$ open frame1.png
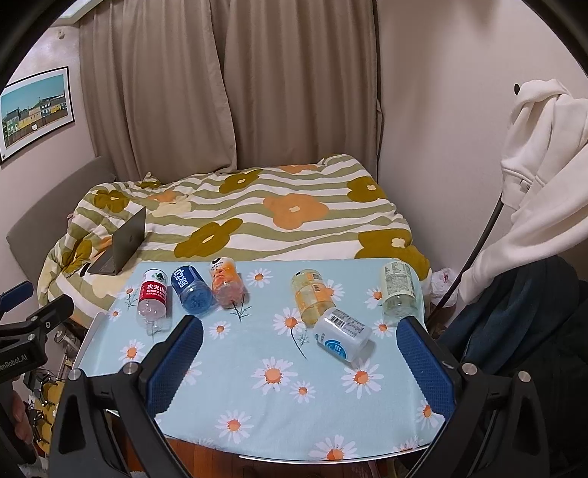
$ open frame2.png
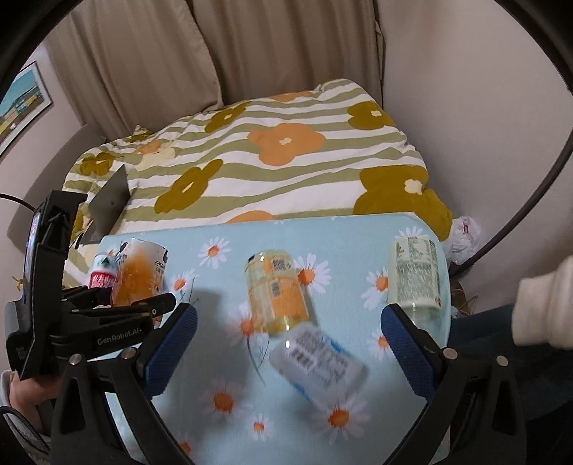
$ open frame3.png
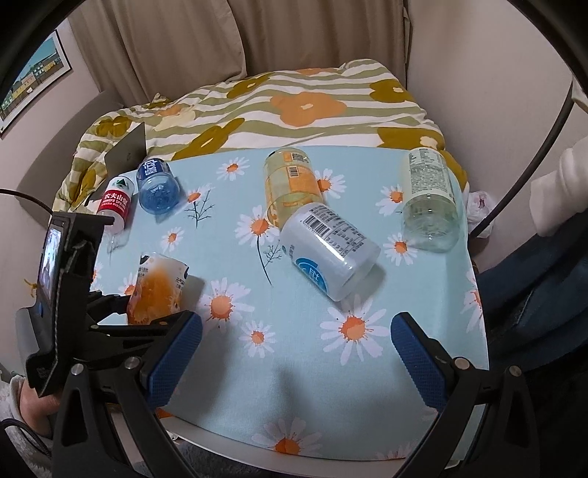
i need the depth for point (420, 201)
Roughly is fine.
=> 0.20 m
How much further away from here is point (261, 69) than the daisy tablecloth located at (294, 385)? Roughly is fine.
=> 0.92 m
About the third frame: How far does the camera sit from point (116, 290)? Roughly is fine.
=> 0.26 m
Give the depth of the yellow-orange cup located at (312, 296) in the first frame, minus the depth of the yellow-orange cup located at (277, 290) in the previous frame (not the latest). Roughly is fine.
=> 0.15 m
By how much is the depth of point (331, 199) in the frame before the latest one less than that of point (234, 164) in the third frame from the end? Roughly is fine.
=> 0.99 m
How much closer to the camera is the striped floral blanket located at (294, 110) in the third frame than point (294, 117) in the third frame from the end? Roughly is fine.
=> 0.70 m
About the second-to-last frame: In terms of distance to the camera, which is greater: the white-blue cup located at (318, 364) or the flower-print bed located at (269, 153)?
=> the flower-print bed
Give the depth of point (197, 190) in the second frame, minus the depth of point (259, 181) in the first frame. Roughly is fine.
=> -0.55 m
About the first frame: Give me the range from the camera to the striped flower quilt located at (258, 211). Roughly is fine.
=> 1.00 m
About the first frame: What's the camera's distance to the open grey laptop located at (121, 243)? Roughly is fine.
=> 0.78 m
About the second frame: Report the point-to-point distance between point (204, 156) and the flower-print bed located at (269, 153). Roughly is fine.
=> 0.30 m
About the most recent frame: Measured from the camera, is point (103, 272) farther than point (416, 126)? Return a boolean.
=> false
